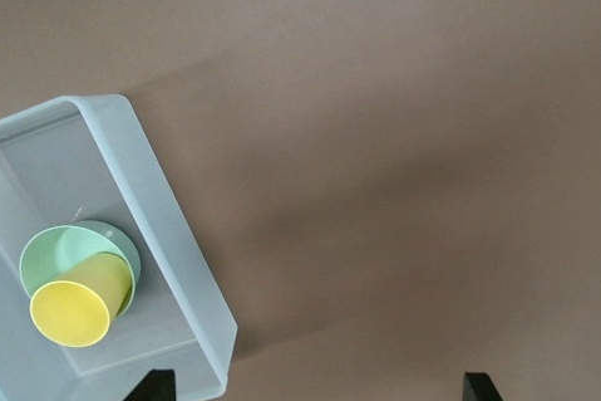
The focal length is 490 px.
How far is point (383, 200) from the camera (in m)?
0.533
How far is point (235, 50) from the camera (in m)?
0.482
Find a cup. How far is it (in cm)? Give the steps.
Pixel: (70, 313)
Endpoints: (67, 271), (105, 333)
Span in the image = √((105 − 67)² + (333 − 271)²) = 73 px
True span ≈ 7.2 cm
Depth = focal length × true span / span in the image = 490 × 7.2 / 73 = 48.3 cm
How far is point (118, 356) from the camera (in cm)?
59.9
